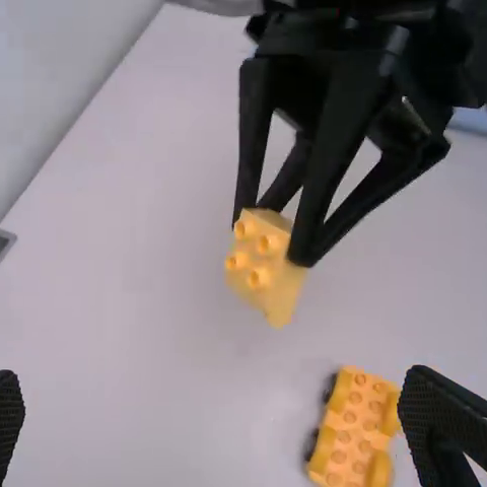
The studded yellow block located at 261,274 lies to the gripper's right.
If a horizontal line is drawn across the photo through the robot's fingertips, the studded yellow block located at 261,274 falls above it.
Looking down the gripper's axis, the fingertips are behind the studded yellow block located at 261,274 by 7.6 centimeters.
